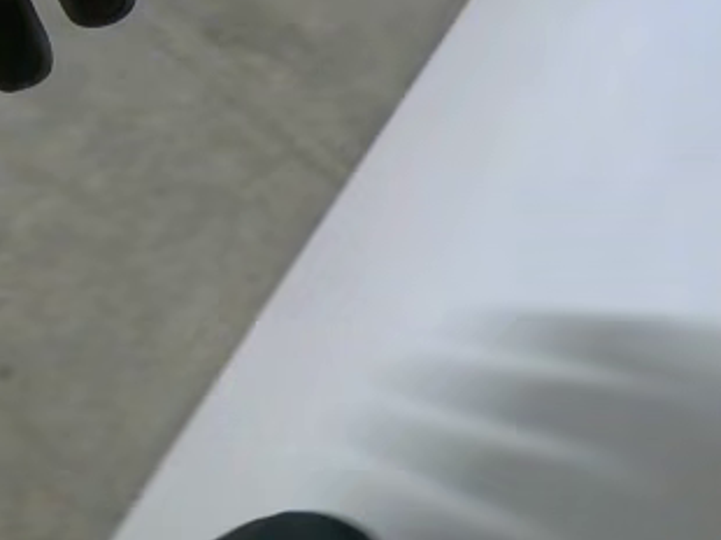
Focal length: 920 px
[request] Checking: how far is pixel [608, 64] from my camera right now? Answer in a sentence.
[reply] The camera sees pixel [608, 64] at a depth of 0.361 m.
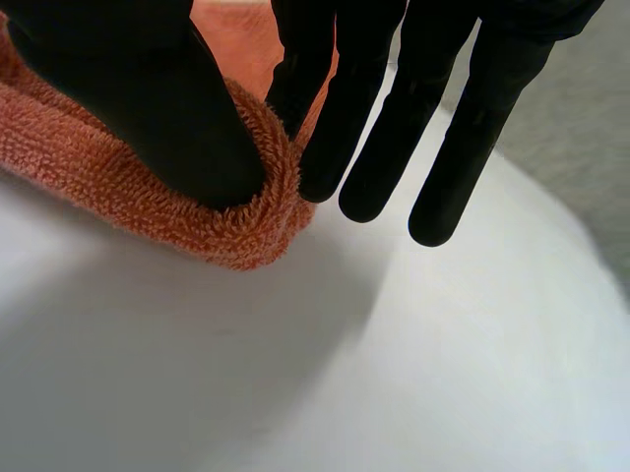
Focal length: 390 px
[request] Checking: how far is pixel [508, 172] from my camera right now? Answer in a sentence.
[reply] The camera sees pixel [508, 172] at a depth of 0.553 m.
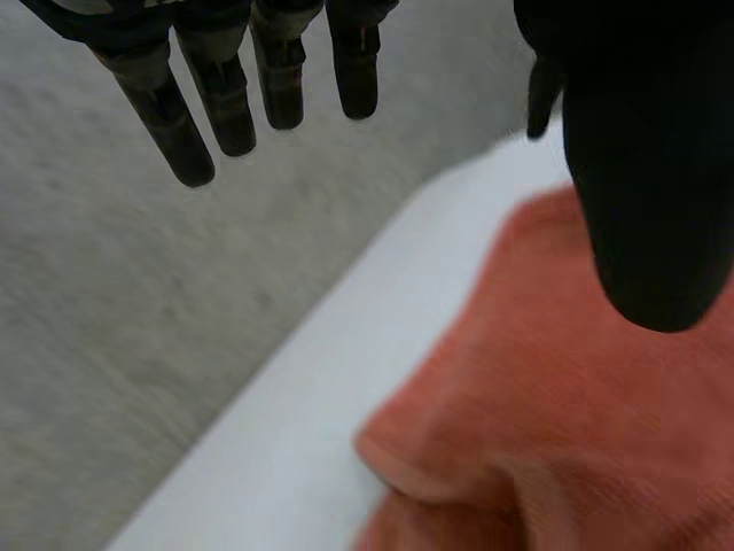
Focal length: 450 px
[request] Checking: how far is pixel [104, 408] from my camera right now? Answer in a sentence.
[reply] The camera sees pixel [104, 408] at a depth of 0.537 m.
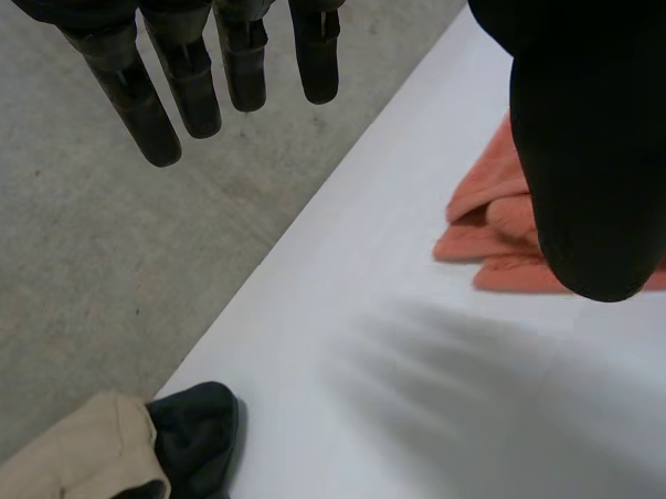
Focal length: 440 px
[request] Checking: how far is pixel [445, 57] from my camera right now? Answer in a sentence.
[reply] The camera sees pixel [445, 57] at a depth of 0.717 m.
